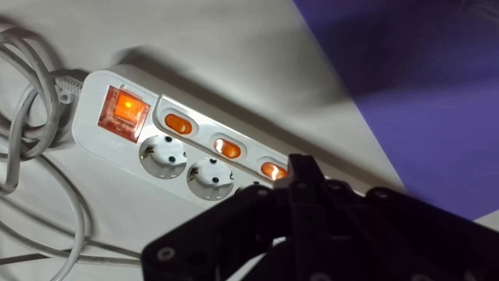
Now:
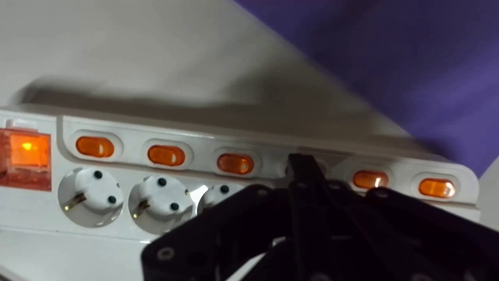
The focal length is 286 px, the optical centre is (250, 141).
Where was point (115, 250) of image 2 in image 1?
[155, 189]
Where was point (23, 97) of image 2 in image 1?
[124, 56]
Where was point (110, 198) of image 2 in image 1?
[170, 157]
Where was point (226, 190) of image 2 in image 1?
[256, 182]
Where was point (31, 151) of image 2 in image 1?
[130, 109]
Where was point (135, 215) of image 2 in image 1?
[188, 179]
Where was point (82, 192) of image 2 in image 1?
[151, 146]
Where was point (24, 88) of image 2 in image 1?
[128, 49]
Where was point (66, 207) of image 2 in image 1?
[141, 157]
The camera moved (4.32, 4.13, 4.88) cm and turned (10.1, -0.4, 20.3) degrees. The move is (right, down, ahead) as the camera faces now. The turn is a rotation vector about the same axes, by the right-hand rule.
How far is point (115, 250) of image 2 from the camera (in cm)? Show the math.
Match in image 1: (155, 189)
Lens distortion: small
Corrected for the turn = (155, 189) rotated by (-10.1, 0.4, -20.3) degrees = (185, 274)
Shift in x = 185 - 115 = 70 px
Pixels from centre = 185 - 250 = -65 px
Depth = (focal length · move right - pixels from centre · move ahead) / shift = (286 · 4.32 - (-65) · 4.88) / 70 = (1235.52 - (-317.2)) / 70 = 1552.72 / 70 = 22.2 cm
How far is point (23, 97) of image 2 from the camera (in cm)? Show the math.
Match in image 1: (124, 56)
Lens distortion: small
Corrected for the turn = (124, 56) rotated by (-10.1, 0.4, -20.3) degrees = (117, 155)
Shift in x = 117 - 23 = 94 px
Pixels from centre = 117 - 250 = -133 px
Depth = (focal length · move right - pixels from centre · move ahead) / shift = (286 · 4.32 - (-133) · 4.88) / 94 = (1235.52 - (-649.04)) / 94 = 1884.56 / 94 = 20.0 cm
